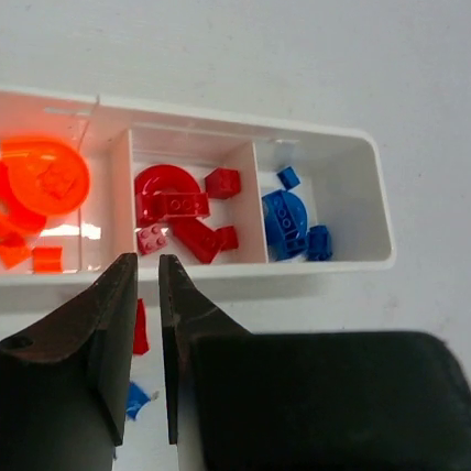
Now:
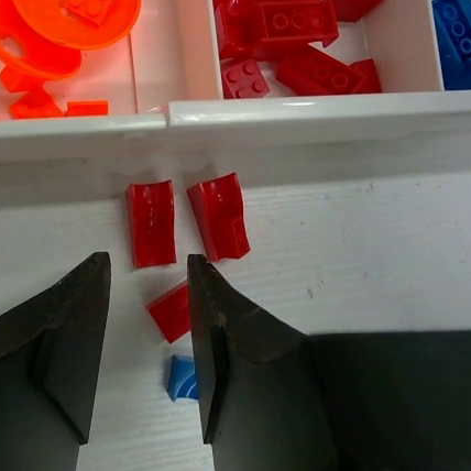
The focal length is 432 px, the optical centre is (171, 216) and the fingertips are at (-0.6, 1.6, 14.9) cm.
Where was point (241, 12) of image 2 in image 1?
[151, 195]
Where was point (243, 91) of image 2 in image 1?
[151, 244]
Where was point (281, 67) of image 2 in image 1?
[175, 228]
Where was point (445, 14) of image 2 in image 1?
[275, 203]
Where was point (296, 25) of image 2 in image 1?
[185, 207]
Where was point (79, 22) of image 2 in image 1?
[49, 196]
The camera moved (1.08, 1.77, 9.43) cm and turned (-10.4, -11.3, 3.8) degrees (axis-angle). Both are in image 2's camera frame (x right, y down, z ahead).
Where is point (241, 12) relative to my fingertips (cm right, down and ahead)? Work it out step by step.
Same point in image 1: (151, 195)
Lens distortion: small
With the camera's turn undone = (151, 195) rotated by (10.4, 11.3, -3.8) degrees = (233, 113)
Parallax in y = 113 - 12 = 101 px
Pixels from centre = 113 - 216 = -103 px
Depth = (focal length * move down - pixels from centre * move ahead) / parallax = (432 * 1.77 - (-103) * 9.43) / 101 = (764.64 - (-971.29)) / 101 = 1735.93 / 101 = 17.2 cm
Right of the camera = (x - centre x) * depth / focal length = (241 - 171) * 17.2 / 432 = 2.8 cm
Down from the camera = (y - centre y) * depth / focal length = (12 - 216) * 17.2 / 432 = -8.1 cm
Offset = (right, down, depth) - fingertips = (2.8, -8.1, 17.2) - (-0.6, 1.6, 14.9) = (3.4, -9.7, 2.3) cm
Between the fingers? no
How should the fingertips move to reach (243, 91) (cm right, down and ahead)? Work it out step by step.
Same point in image 1: (151, 244)
Lens distortion: small
With the camera's turn undone = (151, 244) rotated by (10.4, 11.3, -3.8) degrees = (236, 163)
Parallax in y = 163 - 91 = 72 px
Pixels from centre = 163 - 216 = -53 px
Depth = (focal length * move down - pixels from centre * move ahead) / parallax = (432 * 1.77 - (-53) * 9.43) / 72 = (764.64 - (-499.79)) / 72 = 1264.43 / 72 = 17.6 cm
Right of the camera = (x - centre x) * depth / focal length = (243 - 171) * 17.6 / 432 = 2.9 cm
Down from the camera = (y - centre y) * depth / focal length = (91 - 216) * 17.6 / 432 = -5.1 cm
Offset = (right, down, depth) - fingertips = (2.9, -5.1, 17.6) - (-0.6, 1.6, 14.9) = (3.5, -6.7, 2.7) cm
Between the fingers? no
